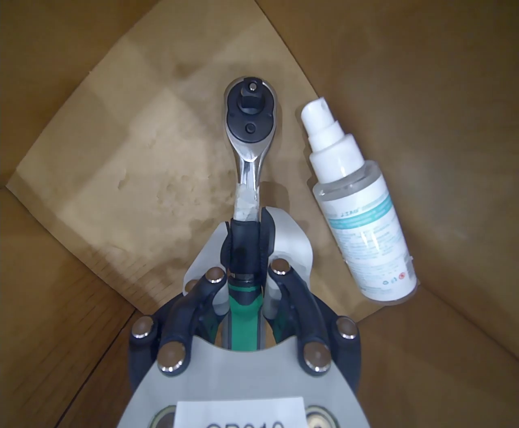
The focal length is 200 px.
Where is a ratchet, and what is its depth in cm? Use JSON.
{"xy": [249, 120], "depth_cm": 9.8}
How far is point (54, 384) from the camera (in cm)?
10.1
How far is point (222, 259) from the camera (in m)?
0.10
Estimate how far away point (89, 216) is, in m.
0.14
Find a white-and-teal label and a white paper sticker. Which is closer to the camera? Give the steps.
White-and-teal label: at (372, 242), depth ≈ 11.2 cm
White paper sticker: at (239, 414), depth ≈ 4.8 cm
Compare the depths: 4.8 < 11.2
Closer: white paper sticker
